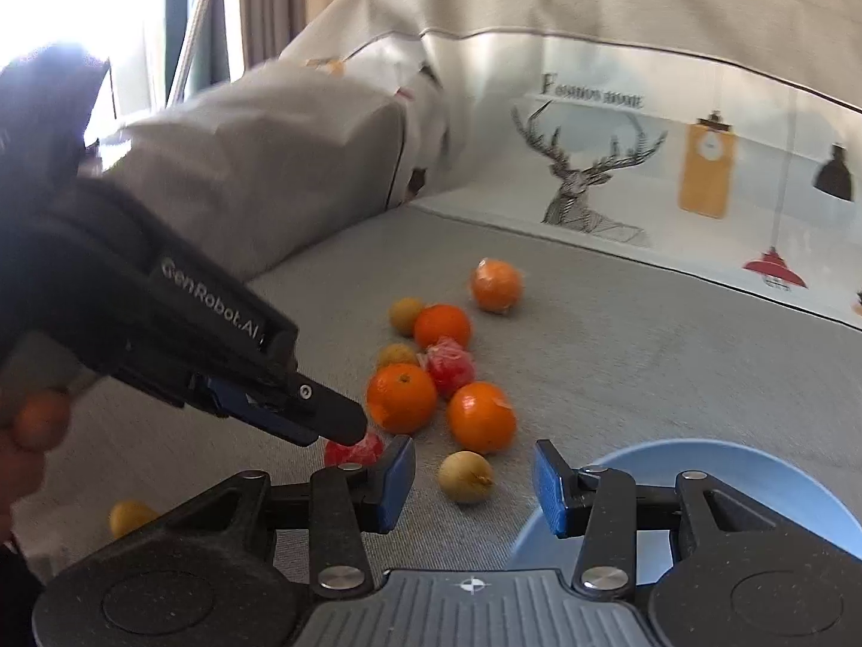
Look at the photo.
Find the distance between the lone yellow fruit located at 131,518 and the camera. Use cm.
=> 15.3 cm
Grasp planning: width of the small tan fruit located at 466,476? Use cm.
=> 2.7 cm
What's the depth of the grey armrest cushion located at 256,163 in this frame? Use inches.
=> 11.8 in
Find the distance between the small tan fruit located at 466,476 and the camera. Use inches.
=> 7.9 in
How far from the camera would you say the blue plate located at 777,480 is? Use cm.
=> 18.8 cm
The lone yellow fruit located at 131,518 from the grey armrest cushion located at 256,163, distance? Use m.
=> 0.265 m
